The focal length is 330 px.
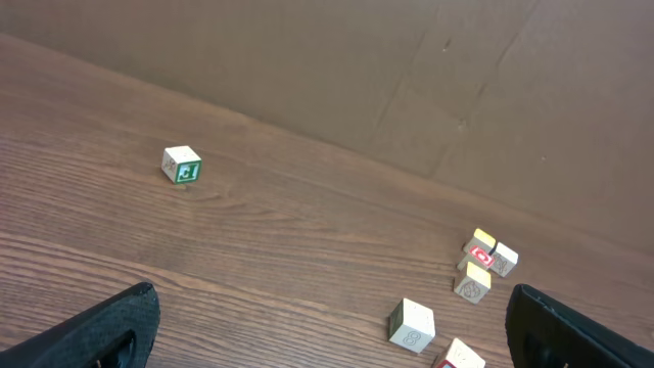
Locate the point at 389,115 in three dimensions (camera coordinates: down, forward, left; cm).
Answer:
(-12.8, 60.9, -11.3)

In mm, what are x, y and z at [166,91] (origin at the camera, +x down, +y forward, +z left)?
(-157, 556, 273)

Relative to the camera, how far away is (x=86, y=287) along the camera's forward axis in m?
0.240

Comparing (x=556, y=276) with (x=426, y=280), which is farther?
(x=556, y=276)

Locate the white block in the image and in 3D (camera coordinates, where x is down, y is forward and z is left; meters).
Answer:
(411,326), at (0.123, 0.286, -0.072)

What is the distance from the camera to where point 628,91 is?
0.590 m

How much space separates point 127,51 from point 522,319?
0.667m

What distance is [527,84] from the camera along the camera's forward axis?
583 millimetres

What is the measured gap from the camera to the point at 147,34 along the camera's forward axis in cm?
54.4

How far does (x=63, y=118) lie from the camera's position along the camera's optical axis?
39.3 centimetres

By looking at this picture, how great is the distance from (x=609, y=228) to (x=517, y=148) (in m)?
0.333

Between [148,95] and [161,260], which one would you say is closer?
[161,260]

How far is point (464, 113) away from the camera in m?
0.610

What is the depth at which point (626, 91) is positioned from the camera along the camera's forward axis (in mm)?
590

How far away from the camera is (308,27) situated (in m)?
0.535

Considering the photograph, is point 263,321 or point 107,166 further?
point 107,166

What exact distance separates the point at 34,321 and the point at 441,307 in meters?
0.354

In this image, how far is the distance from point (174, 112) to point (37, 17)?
0.288 meters
